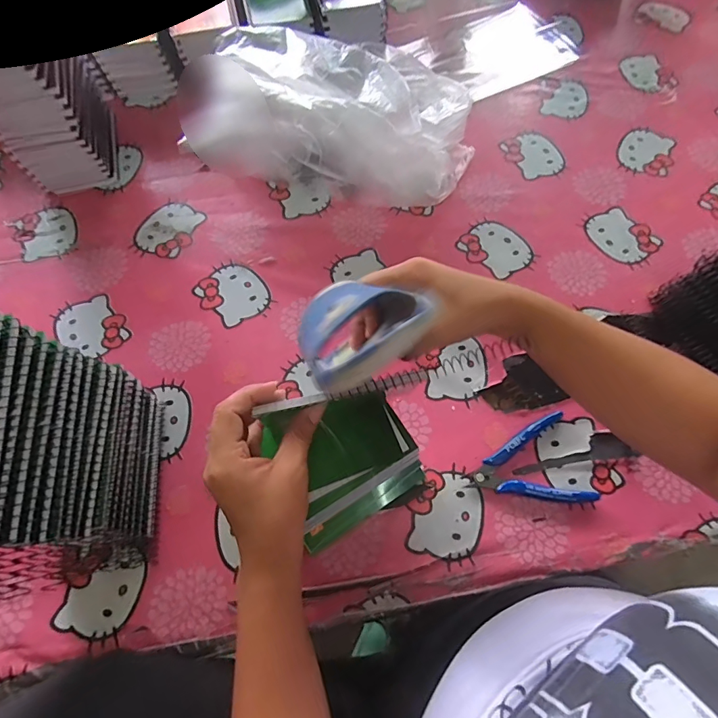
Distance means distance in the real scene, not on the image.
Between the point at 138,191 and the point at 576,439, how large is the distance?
0.604 meters

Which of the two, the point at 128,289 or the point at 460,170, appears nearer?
the point at 128,289

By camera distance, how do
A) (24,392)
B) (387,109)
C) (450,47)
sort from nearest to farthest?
1. (24,392)
2. (387,109)
3. (450,47)

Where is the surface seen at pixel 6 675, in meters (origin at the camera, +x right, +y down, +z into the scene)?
(-0.295, 0.265, 0.366)

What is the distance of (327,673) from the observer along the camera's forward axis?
16.44 inches

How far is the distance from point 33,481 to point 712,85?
0.946m

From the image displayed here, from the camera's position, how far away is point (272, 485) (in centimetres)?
28.7

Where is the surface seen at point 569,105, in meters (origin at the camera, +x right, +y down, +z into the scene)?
(0.304, -0.366, 0.631)

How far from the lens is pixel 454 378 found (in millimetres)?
470

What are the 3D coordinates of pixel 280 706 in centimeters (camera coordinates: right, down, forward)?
(-4.7, 20.9, 26.3)

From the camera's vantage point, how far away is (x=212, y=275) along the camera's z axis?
1.718 ft

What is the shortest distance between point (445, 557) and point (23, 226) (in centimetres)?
63.1

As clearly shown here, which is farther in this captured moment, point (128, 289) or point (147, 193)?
point (147, 193)

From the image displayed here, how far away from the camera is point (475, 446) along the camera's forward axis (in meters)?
0.443

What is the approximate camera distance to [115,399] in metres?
0.359

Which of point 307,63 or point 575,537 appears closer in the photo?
point 575,537

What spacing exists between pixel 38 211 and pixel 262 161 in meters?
0.294

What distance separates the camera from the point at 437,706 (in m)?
0.280

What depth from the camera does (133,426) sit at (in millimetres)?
392

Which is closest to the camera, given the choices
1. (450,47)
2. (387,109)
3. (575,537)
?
(575,537)

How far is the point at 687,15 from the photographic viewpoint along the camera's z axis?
27.75 inches

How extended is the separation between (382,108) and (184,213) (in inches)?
10.90

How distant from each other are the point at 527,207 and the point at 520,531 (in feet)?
1.286
